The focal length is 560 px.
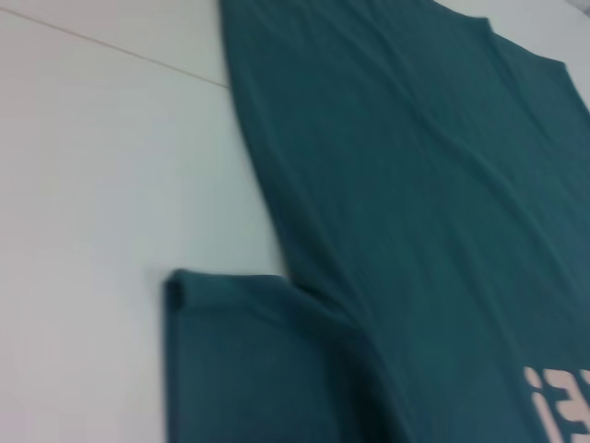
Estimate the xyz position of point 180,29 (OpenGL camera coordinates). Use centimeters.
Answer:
(-7.5, 13.5, -38.8)

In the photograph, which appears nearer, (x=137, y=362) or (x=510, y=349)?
(x=137, y=362)

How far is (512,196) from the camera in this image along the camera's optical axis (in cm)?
48.4

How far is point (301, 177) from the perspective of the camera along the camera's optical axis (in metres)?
0.352

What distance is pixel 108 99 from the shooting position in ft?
1.025

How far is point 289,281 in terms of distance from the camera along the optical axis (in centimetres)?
29.0

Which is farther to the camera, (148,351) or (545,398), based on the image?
(545,398)

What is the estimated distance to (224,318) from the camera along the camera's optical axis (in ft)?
0.856

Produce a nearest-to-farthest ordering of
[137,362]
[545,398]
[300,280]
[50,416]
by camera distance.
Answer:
[50,416] < [137,362] < [300,280] < [545,398]

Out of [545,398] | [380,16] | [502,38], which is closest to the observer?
[545,398]

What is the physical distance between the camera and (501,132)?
1.814 ft

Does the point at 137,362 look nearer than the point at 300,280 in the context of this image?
Yes

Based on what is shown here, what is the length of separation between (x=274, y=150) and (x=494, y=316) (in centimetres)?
18.0

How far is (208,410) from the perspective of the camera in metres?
0.232

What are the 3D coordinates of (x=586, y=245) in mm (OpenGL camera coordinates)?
(264, -18, -503)

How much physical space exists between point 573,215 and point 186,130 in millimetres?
383

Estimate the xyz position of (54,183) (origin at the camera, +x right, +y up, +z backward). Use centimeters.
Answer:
(-10.8, 1.9, -26.1)

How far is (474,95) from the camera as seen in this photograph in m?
0.573

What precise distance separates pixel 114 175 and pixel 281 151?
112mm

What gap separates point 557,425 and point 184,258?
0.799 ft

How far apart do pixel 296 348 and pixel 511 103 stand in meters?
0.452

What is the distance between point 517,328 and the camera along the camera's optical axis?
1.237ft

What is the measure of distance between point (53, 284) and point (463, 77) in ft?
1.581
